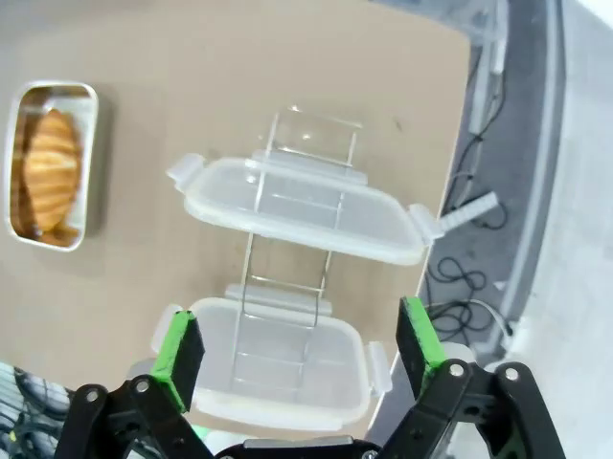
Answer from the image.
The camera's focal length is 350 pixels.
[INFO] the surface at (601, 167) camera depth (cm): 98
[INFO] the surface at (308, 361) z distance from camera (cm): 33
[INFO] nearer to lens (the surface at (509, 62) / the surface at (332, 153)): surface at (332, 153)
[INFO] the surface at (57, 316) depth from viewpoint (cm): 40
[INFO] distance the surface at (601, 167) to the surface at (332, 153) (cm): 128
